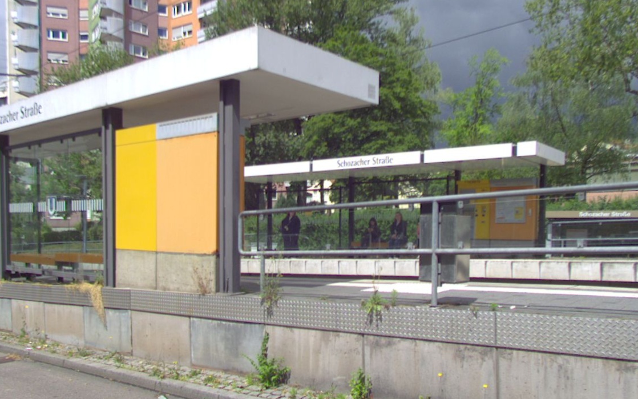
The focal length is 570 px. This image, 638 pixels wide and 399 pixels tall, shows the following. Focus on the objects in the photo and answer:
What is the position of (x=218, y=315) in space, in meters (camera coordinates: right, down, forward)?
(-1.11, 1.23, 6.12)

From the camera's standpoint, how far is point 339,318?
16.9 ft

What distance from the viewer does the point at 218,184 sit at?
249 inches

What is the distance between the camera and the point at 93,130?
31.2 feet

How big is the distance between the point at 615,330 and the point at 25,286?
854 cm

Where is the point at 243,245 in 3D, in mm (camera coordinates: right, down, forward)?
(-828, 484, 6118)

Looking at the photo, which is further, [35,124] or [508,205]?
[508,205]

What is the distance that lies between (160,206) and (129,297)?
128 centimetres

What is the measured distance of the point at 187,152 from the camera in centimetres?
662

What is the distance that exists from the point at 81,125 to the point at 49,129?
2.50ft

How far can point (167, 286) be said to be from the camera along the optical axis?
6773 mm

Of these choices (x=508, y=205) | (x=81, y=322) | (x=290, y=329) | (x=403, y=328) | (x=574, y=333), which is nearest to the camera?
(x=574, y=333)

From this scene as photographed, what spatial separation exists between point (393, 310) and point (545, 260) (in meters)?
9.22

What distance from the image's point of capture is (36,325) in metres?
8.45

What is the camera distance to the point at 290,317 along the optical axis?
5502 mm

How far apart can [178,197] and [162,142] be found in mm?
714

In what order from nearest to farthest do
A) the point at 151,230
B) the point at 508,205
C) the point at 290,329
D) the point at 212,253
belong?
1. the point at 290,329
2. the point at 212,253
3. the point at 151,230
4. the point at 508,205

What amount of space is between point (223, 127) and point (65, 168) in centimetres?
5930

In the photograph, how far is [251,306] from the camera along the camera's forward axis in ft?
19.2

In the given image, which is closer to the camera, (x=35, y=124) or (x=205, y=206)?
(x=205, y=206)

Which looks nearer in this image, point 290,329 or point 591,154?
point 290,329

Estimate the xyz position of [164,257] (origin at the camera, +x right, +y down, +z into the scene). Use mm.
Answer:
(-1908, 689, 6845)

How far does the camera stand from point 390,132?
36.5 metres
